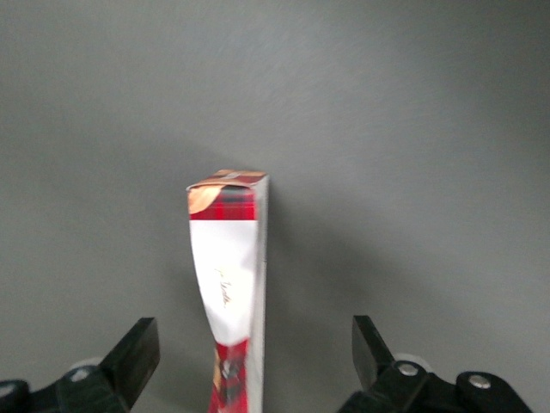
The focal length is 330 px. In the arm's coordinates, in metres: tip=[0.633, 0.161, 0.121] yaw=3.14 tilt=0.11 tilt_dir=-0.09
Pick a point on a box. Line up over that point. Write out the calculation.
Box: pixel (228, 284)
Going straight down, the gripper lands at: (278, 250)
Offset right in the image ≈ -0.020 m
Offset up in the image ≈ 0.004 m
Image right, in the arm's axes = (cos(yaw), sin(yaw)) = (cos(3.14), sin(3.14)) = (-1.000, 0.002)
Image up, in the arm's axes = (-sin(yaw), cos(yaw)) = (-0.002, -1.000)
Move = offset right × image right + offset up × image up = -0.020 × (-1.000, 0.002) + 0.004 × (-0.002, -1.000) = (0.020, -0.004) m
Target = tip + move = (0.633, 0.161) + (0.020, -0.004) = (0.653, 0.157) m
Length of the move = √(0.020² + (-0.004)²) = 0.02040 m
Lined up to begin with (within 0.02 m)? 0.02040 ≥ 0.02, so no
